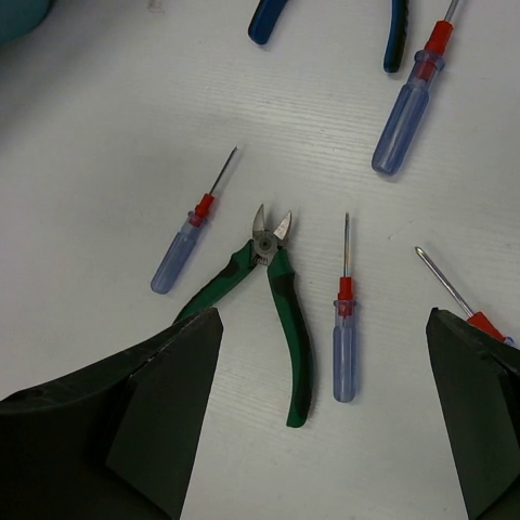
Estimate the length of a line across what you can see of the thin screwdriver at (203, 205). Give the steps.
Actual size ≈ 12.4 cm
Edges: (157, 292), (234, 148)
Size in pixels = √((234 - 157)² + (292 - 148)²) = 163 px
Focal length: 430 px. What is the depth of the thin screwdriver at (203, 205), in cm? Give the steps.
Depth = focal length · actual size / size in pixels = 430 · 12.4 / 163 = 32.7 cm
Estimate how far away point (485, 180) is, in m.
0.27
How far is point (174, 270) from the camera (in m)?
0.32
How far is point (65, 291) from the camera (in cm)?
36.1
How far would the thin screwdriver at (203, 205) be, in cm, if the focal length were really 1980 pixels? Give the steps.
Depth = focal length · actual size / size in pixels = 1980 · 12.4 / 163 = 150.6 cm
